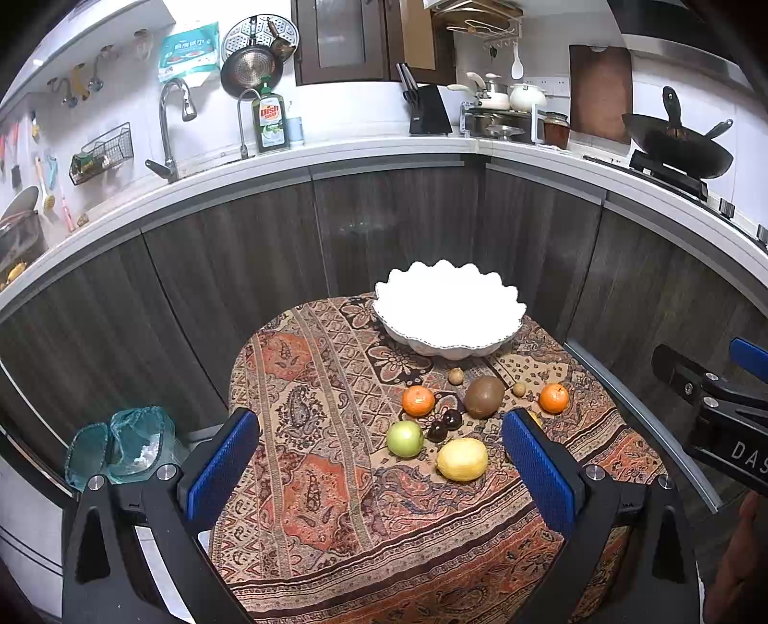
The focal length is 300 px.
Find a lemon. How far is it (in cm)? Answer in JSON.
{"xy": [462, 460], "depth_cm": 30.7}
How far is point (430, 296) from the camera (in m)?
0.623
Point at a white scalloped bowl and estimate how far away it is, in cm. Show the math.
Pixel: (441, 319)
Opposite edges: (377, 298), (521, 321)
Span in the image = sqrt((521 - 377)^2 + (321 - 298)^2) = 146 px
Real span ≈ 27.2 cm
Distance from the camera = focal length * real span / span in the image = 300 * 27.2 / 146 = 55.9 cm
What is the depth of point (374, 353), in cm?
52.3
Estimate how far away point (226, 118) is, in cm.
76.7
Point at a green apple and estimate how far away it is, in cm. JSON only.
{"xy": [403, 436], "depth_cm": 34.4}
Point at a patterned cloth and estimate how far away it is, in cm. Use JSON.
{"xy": [329, 529], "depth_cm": 28.3}
